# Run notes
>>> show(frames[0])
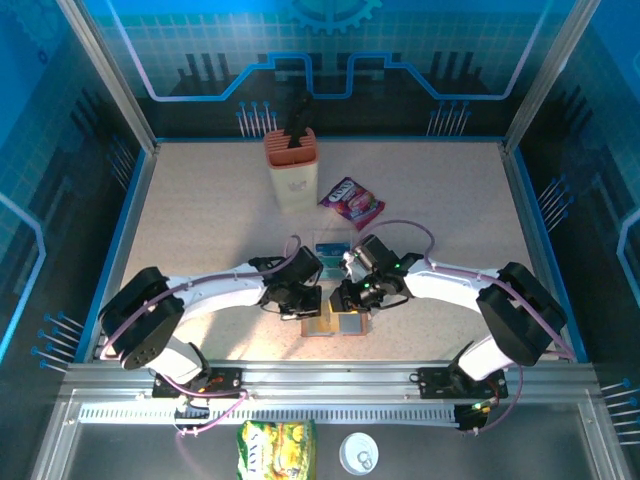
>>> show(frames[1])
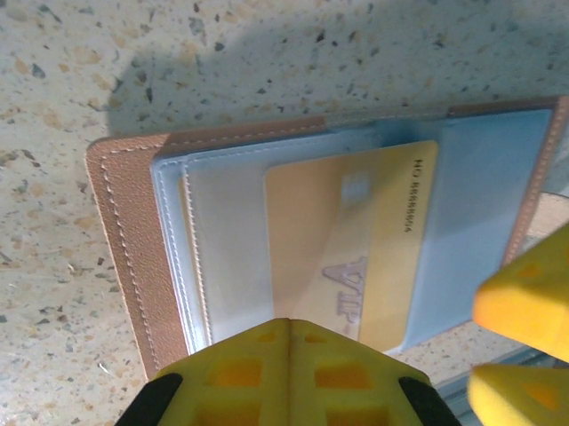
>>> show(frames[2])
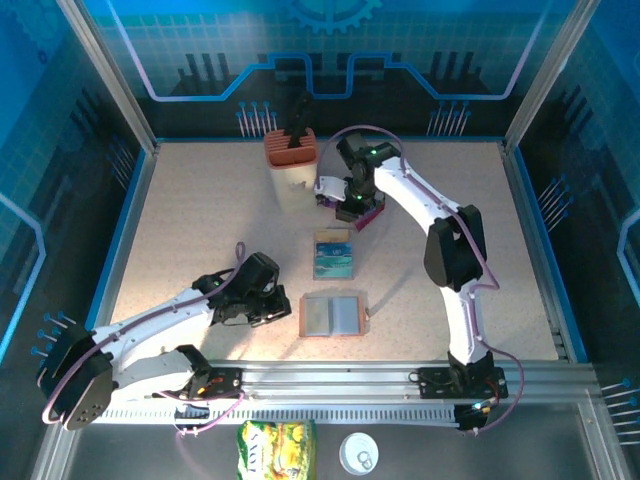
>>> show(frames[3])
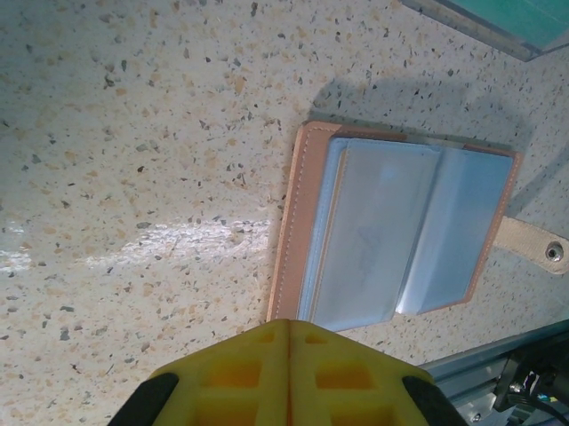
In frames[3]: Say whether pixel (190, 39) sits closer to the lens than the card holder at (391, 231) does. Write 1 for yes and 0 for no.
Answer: 1
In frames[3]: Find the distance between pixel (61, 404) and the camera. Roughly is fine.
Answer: 13cm
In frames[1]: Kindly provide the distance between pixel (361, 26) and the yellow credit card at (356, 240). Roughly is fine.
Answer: 6cm
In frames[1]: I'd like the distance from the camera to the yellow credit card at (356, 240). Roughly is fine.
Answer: 11cm
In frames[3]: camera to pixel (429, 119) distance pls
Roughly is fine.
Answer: 17cm
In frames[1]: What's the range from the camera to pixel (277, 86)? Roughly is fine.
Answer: 9cm
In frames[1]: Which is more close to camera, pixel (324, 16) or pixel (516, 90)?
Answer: pixel (324, 16)
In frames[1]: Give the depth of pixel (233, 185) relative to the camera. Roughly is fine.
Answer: 9cm
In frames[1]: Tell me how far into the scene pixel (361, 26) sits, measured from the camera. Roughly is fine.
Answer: 9cm
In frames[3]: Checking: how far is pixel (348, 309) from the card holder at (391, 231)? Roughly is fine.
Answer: 4cm
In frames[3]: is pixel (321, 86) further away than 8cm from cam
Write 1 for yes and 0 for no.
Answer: 1
